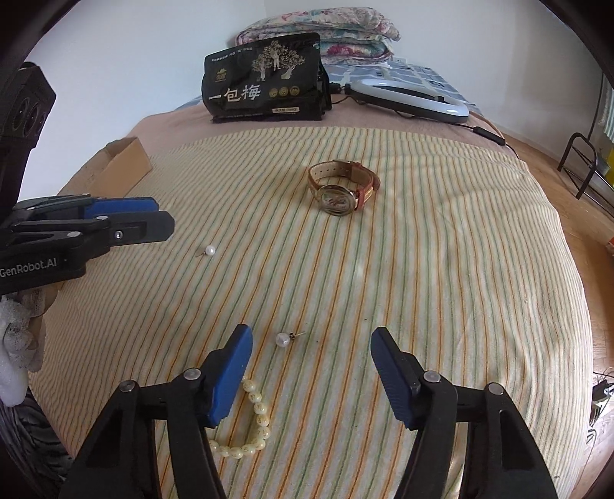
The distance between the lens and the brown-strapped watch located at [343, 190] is 7.0 inches.
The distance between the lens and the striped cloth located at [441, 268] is 6.2 inches.
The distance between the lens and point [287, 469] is 3.8 inches.
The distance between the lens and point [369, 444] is 4.0 inches.
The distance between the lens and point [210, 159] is 10.9 inches.
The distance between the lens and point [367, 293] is 6.1 inches.
